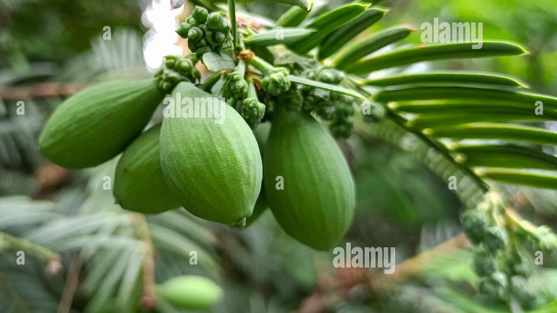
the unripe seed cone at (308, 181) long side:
1 inch.
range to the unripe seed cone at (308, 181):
5 inches.
